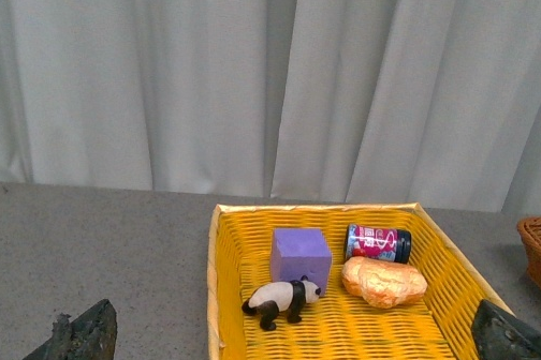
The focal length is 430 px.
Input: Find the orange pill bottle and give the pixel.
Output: I'd need a view that shows the orange pill bottle, and this one doesn't.
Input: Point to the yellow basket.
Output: 217,327
